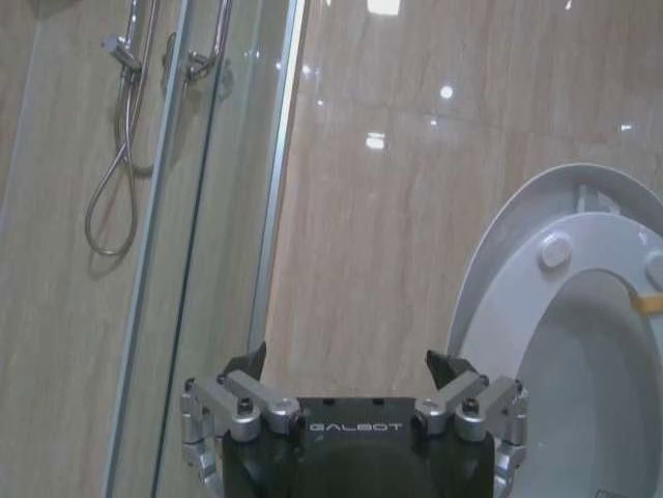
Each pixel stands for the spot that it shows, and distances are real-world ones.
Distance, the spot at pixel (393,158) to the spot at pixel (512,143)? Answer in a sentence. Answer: The vector from the spot at pixel (393,158) to the spot at pixel (512,143) has a length of 328 mm.
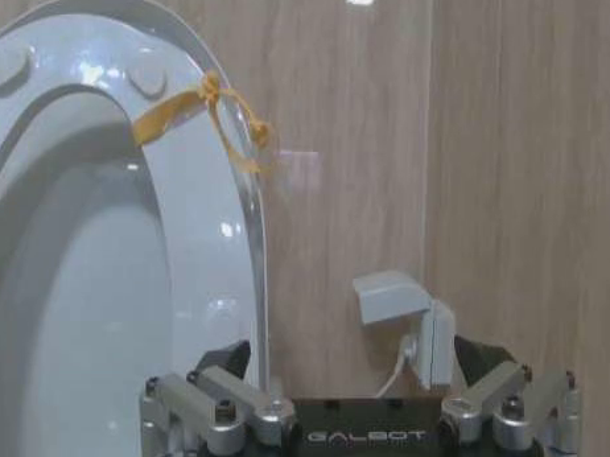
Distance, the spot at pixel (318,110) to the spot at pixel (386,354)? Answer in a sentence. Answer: The vector from the spot at pixel (318,110) to the spot at pixel (386,354) has a length of 357 mm.
